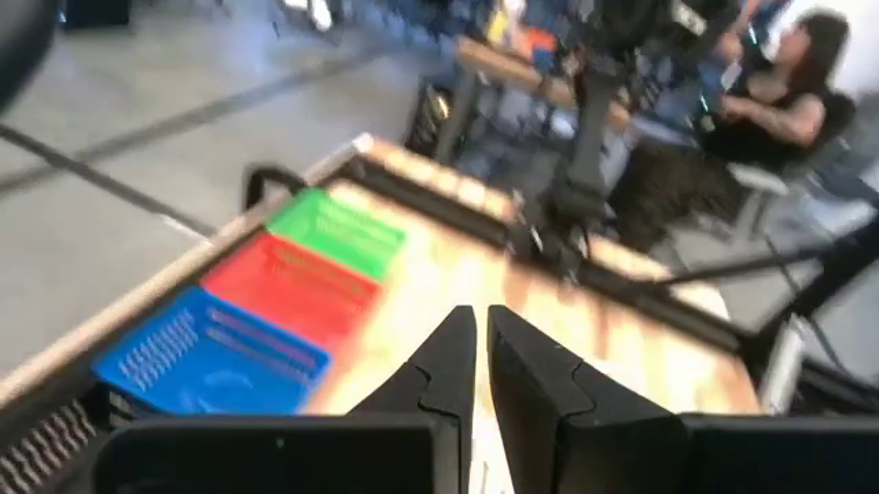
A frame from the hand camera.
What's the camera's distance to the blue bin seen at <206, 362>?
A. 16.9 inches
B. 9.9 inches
A
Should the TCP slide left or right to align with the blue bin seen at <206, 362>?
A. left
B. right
A
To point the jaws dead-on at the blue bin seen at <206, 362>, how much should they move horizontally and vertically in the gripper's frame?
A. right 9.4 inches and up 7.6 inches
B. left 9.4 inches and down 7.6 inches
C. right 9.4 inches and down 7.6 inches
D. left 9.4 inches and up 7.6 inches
B
